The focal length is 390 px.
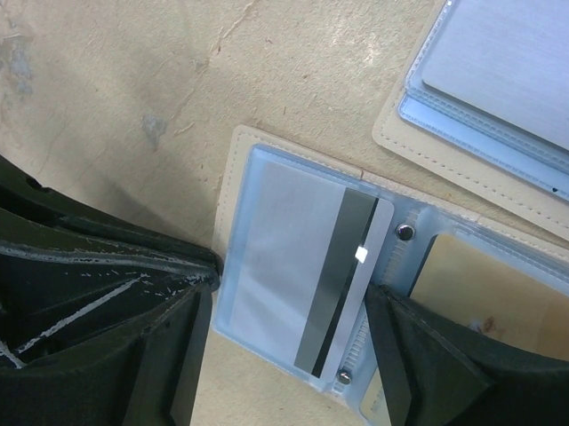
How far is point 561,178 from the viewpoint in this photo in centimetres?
11.5

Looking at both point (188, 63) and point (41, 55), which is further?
point (41, 55)

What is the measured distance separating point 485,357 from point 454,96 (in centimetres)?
8.2

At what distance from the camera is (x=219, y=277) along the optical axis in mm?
190

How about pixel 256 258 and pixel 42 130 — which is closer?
pixel 256 258

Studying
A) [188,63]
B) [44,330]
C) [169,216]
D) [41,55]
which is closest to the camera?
[44,330]

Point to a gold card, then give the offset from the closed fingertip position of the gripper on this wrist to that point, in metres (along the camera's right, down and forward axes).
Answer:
[516,302], offset (0.080, -0.006, -0.013)

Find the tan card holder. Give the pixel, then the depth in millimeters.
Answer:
(233, 169), 178 millimeters

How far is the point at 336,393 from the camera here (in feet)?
0.58

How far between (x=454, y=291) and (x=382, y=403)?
0.207 ft

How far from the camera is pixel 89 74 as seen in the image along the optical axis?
209 millimetres

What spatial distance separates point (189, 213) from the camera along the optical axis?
0.20 metres

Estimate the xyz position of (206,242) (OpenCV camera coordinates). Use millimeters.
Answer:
(-39, 15, 194)

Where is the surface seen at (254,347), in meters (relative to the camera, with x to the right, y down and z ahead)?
(-0.014, 0.065, 0.187)

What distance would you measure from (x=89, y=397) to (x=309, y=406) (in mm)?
139

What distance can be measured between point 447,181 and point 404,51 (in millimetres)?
49

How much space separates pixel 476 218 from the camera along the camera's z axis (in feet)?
0.44

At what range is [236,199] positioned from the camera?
0.18 m

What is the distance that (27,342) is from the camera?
14.3cm
